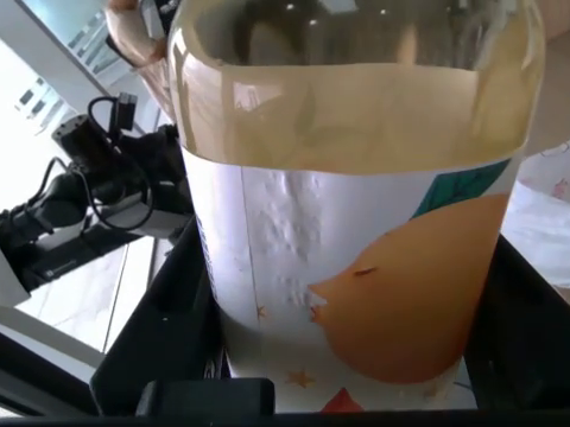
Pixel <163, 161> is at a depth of 52.0 cm.
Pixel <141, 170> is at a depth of 50.7 cm.
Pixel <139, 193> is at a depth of 51.3 cm.
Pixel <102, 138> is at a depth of 48.4 cm.
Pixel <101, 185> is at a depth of 49.1 cm.
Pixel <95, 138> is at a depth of 47.9 cm.
